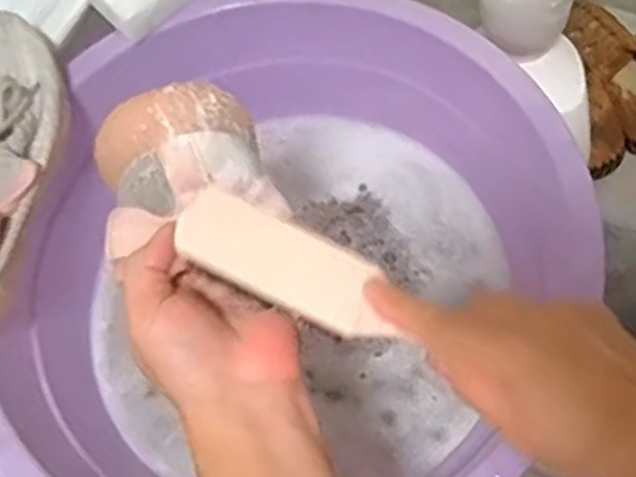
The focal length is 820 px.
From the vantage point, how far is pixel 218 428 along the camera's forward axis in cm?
36.7

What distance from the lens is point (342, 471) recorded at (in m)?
0.64

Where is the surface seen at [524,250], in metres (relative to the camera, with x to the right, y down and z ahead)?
(0.167, 0.009, 0.645)

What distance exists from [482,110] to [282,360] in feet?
1.11

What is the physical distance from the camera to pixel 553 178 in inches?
23.18

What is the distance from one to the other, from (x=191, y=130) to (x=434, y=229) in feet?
1.09

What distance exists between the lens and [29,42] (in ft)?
2.09

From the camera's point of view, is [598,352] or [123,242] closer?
[598,352]

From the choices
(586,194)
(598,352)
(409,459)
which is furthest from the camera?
(409,459)

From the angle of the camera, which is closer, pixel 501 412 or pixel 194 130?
pixel 501 412

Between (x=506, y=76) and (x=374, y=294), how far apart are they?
293 millimetres

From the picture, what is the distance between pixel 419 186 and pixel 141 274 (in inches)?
14.70

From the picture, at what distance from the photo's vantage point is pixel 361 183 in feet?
2.40

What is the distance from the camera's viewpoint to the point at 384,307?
1.252 feet

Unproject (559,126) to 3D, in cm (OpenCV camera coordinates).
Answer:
(17.9, -8.3, 59.0)

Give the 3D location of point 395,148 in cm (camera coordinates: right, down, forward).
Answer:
(7.1, -8.2, 73.8)

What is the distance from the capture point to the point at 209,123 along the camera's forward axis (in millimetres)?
423

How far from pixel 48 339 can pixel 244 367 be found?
305mm

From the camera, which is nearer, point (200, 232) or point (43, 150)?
point (200, 232)

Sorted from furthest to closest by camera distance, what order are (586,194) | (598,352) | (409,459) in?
(409,459) > (586,194) > (598,352)

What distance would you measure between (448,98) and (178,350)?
376 mm

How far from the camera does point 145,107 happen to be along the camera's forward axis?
0.42 m

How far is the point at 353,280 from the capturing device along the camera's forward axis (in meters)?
0.39
